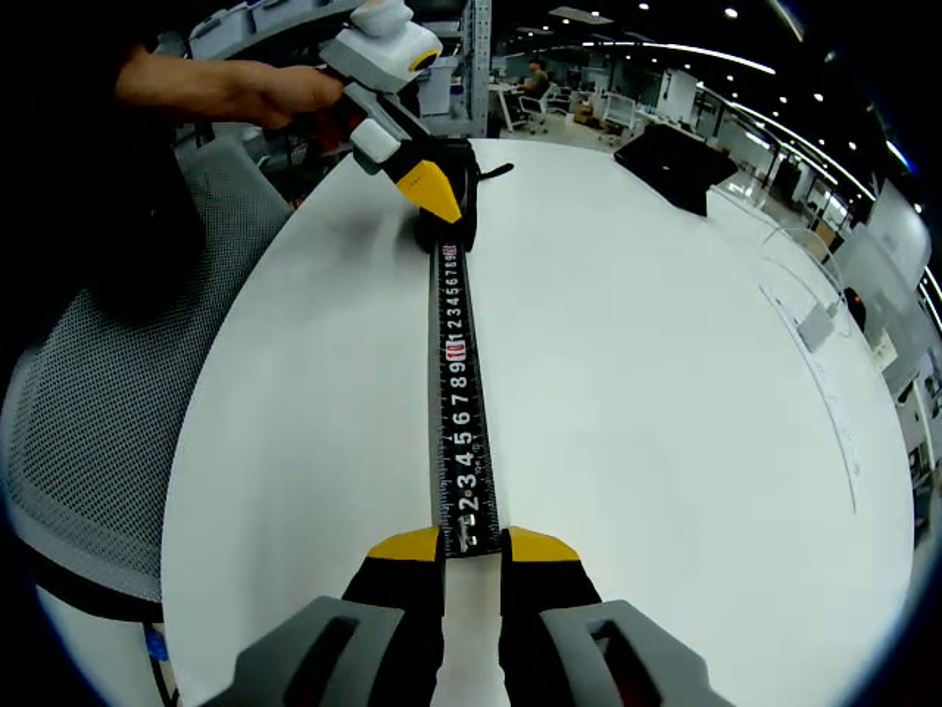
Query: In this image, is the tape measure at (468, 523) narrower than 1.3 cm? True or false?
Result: False
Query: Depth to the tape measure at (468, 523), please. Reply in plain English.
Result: The camera sees the tape measure at (468, 523) at a depth of 11.2 cm.
